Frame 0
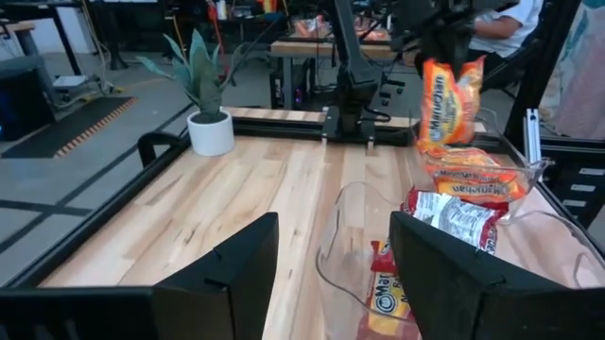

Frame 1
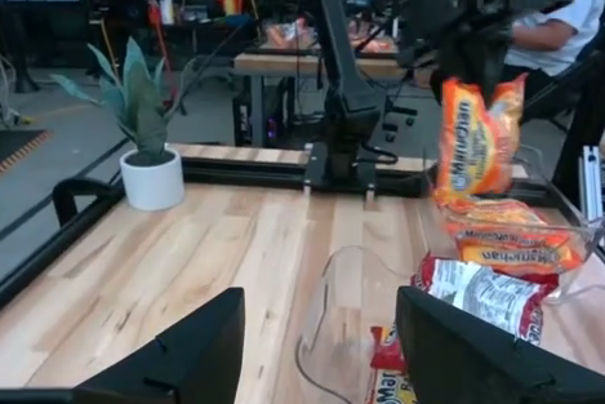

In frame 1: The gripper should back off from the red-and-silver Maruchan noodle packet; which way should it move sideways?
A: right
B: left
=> B
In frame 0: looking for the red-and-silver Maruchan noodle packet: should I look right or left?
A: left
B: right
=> B
